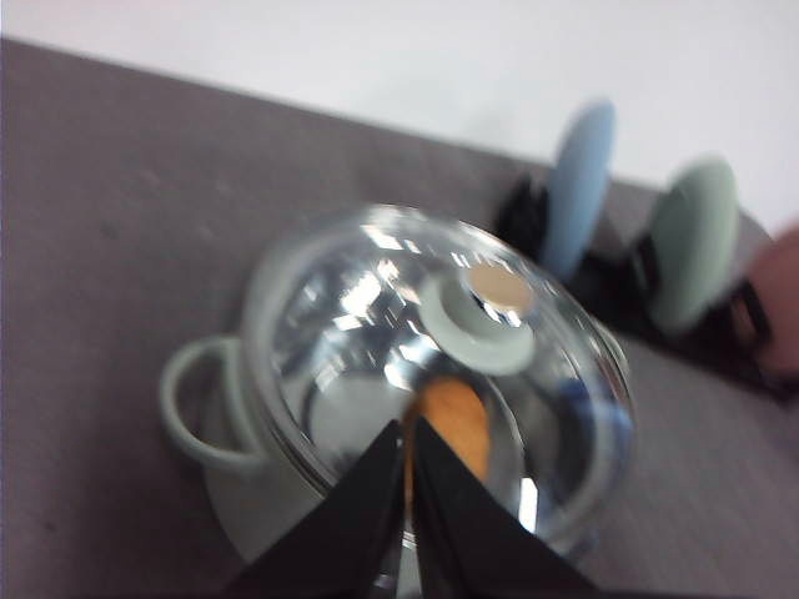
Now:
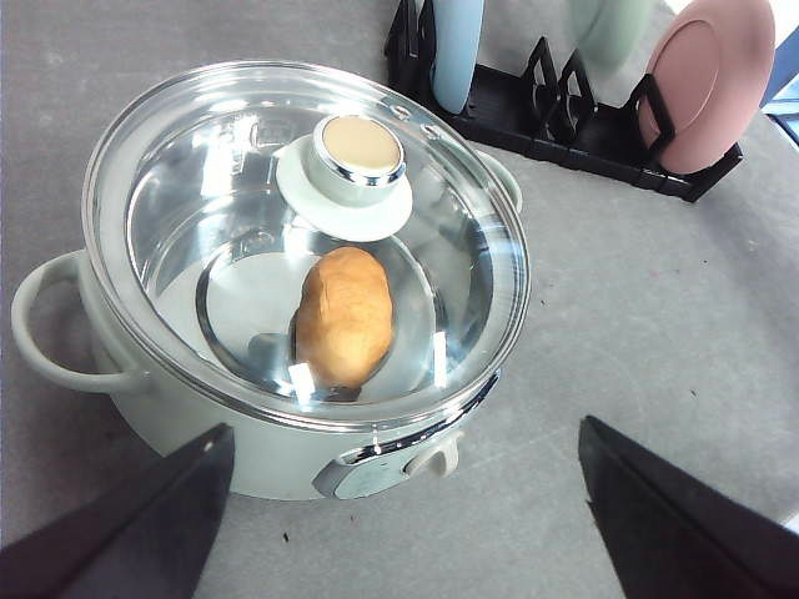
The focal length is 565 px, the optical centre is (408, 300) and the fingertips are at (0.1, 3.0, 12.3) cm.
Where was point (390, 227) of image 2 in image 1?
[508, 365]
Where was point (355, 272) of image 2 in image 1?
[458, 405]
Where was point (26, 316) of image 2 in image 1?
[176, 387]
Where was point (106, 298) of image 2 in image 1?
[250, 382]
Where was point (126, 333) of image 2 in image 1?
[259, 417]
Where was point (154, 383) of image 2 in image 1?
[268, 470]
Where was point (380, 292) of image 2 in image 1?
[479, 428]
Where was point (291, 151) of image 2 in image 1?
[431, 285]
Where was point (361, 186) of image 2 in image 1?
[494, 320]
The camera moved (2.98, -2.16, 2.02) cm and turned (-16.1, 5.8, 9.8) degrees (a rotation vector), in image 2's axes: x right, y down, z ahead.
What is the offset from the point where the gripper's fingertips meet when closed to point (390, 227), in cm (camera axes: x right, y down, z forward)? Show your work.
Same point in image 1: (508, 365)
Lens distortion: small
Corrected for the turn = (508, 365) rotated by (16.1, -5.8, -9.8) degrees = (446, 193)
Disparity in x = 446 - 390 = 56 px
Pixels from centre = 446 - 408 = 38 px
Depth = (focal length × move right - pixels from centre × move ahead) / disparity = (565 × 2.98 - 38 × 2.02) / 56 = (1683.7 - 76.76) / 56 = 1606.94 / 56 = 28.7 cm
Right of the camera = (x - centre x) × depth / focal length = (390 - 408) × 28.7 / 565 = -0.9 cm
Down from the camera = (y - centre y) × depth / focal length = (227 - 300) × 28.7 / 565 = -3.7 cm
Offset = (right, down, depth) - fingertips = (-0.9, -3.7, 28.7) - (0.1, 3.0, 12.3) = (-1.0, -6.7, 16.4) cm
Between the fingers? no
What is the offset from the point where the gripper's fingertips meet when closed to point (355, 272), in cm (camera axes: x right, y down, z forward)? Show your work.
Same point in image 1: (458, 405)
Lens distortion: small
Corrected for the turn = (458, 405) rotated by (16.1, -5.8, -9.8) degrees = (404, 240)
Disparity in x = 404 - 355 = 49 px
Pixels from centre = 404 - 408 = -4 px
Depth = (focal length × move right - pixels from centre × move ahead) / disparity = (565 × 2.98 - (-4) × 2.02) / 49 = (1683.7 - (-8.08)) / 49 = 1691.78 / 49 = 34.5 cm
Right of the camera = (x - centre x) × depth / focal length = (355 - 408) × 34.5 / 565 = -3.2 cm
Down from the camera = (y - centre y) × depth / focal length = (272 - 300) × 34.5 / 565 = -1.7 cm
Offset = (right, down, depth) - fingertips = (-3.2, -1.7, 34.5) - (0.1, 3.0, 12.3) = (-3.3, -4.7, 22.2) cm
Between the fingers? no
